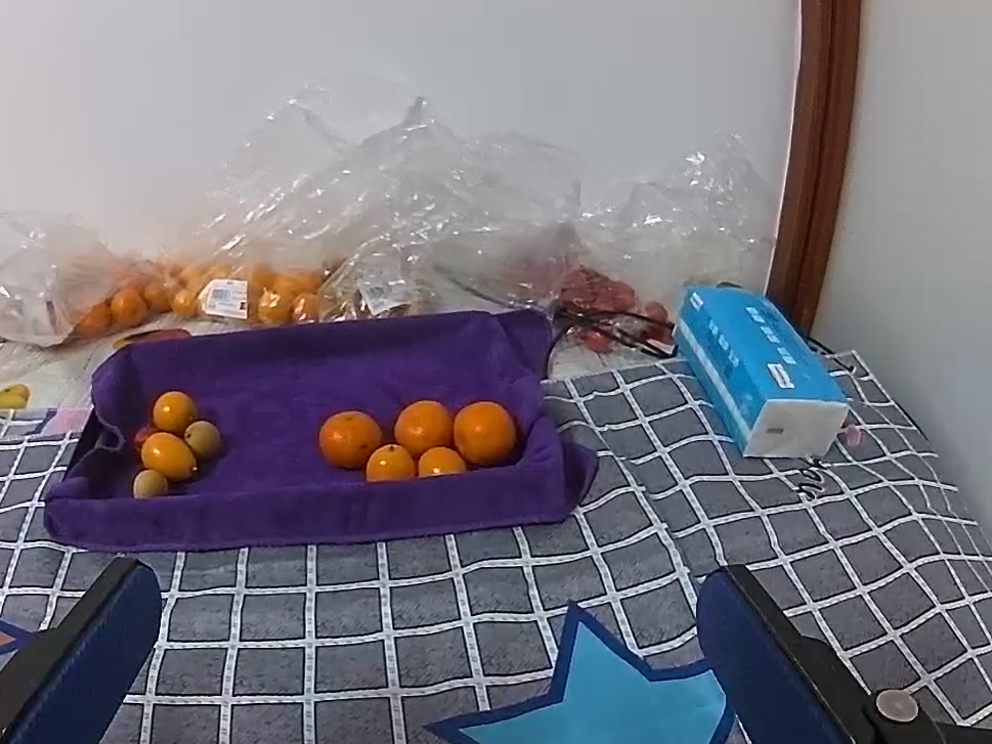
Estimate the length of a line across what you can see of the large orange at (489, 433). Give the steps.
True size: about 4.2 cm
Opposite edges: (453, 433), (517, 433)
Size in the image = 517 - 453 = 64 px
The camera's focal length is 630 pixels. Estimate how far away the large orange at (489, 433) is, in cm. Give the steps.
Distance = focal length * true size / size in the image = 630 * 4.2 / 64 = 41.3 cm
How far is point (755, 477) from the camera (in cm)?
40.3
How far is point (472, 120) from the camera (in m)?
0.614
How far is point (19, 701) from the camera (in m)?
0.062
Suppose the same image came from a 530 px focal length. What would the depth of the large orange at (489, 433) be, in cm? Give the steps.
Distance = focal length * true size / size in the image = 530 * 4.2 / 64 = 34.8 cm
